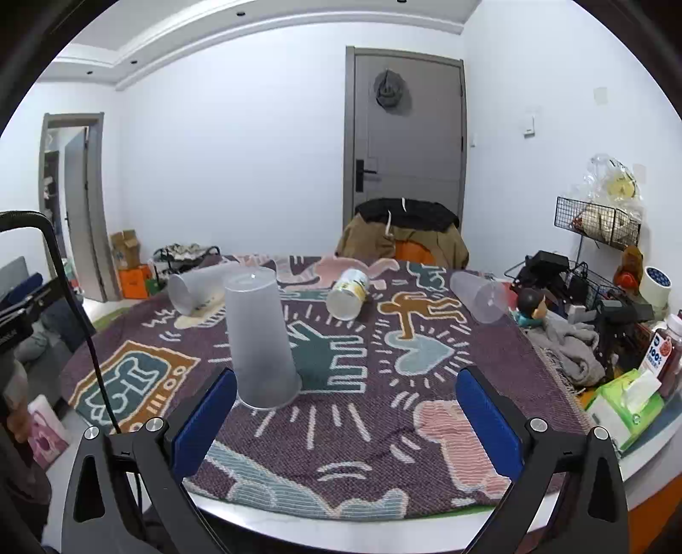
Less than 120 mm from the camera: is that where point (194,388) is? No.
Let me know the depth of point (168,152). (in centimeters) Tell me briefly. Relative to the camera, point (168,152) sits at a depth of 162.4 cm.
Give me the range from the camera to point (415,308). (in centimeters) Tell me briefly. The depth of point (415,308) is 50.7 cm.
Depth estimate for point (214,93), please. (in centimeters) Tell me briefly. From where the picture was taken, point (214,93) is about 142.5 cm away.
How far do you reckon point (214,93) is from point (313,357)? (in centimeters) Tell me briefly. The distance separating point (214,93) and point (313,357) is roughly 221.2 cm.
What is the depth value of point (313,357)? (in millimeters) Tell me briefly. The range from the camera to point (313,357) is 363 mm.
